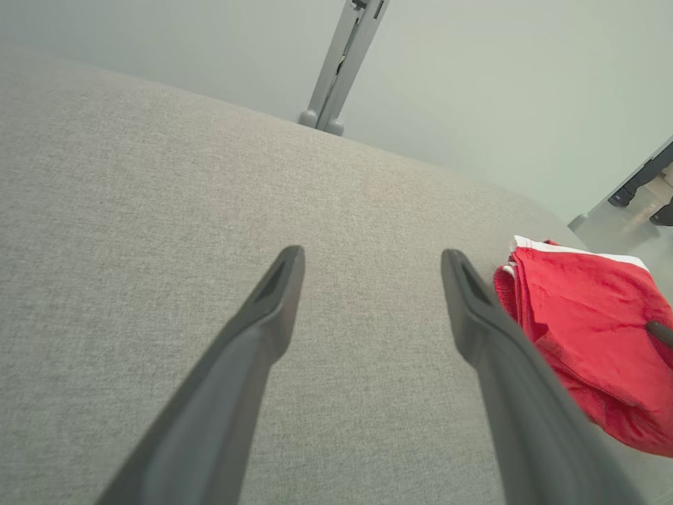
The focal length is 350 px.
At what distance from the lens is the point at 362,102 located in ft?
2.55

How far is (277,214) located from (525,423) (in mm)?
260

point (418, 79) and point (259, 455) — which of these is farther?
point (418, 79)

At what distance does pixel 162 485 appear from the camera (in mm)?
53

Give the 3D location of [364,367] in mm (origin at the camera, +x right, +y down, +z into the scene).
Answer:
(20, 79, 238)

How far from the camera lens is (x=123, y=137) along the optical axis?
291 millimetres

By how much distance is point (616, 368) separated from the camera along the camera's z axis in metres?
0.27

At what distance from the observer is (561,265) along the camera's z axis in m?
0.33

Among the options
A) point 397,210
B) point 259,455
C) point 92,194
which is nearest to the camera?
point 259,455

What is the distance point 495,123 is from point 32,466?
989mm

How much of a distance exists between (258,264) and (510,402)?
21.3cm

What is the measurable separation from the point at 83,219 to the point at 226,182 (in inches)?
4.24

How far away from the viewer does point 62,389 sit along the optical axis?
0.560 feet

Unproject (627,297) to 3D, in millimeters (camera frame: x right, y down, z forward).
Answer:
(283, 44, 306)

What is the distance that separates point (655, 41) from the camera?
0.72 meters

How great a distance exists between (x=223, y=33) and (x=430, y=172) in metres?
0.48

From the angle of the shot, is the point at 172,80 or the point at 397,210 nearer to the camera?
the point at 397,210

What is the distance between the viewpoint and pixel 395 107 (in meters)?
0.79

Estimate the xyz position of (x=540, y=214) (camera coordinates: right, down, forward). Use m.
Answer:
(0.366, -0.069, 0.579)

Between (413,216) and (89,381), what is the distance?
31.4 centimetres

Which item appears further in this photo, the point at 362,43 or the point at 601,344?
the point at 362,43

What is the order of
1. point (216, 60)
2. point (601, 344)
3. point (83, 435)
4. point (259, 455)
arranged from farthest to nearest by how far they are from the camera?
point (216, 60) > point (601, 344) > point (259, 455) > point (83, 435)

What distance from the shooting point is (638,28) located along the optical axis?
2.274 ft
